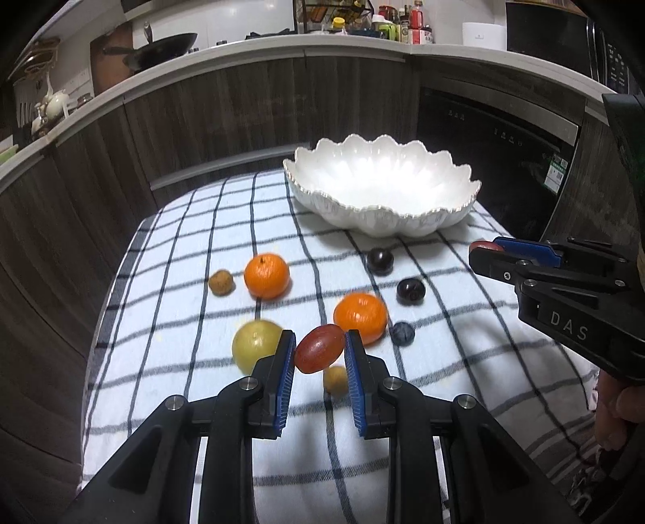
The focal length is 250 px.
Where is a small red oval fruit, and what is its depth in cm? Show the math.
Position in the image: (319, 350)
Edge pixels: (299, 369), (340, 328)
Apparent size = sqrt((340 - 299)**2 + (369 - 328)**2) = 58 px
Actual size ~ 2.8 cm
Depth = focal length * actual size / apparent size = 250 * 2.8 / 58 = 12.1 cm
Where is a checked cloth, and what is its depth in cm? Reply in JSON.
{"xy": [164, 333], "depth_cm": 21.5}
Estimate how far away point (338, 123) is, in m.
0.74
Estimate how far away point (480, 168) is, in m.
0.55
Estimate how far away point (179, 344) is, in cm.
20.7
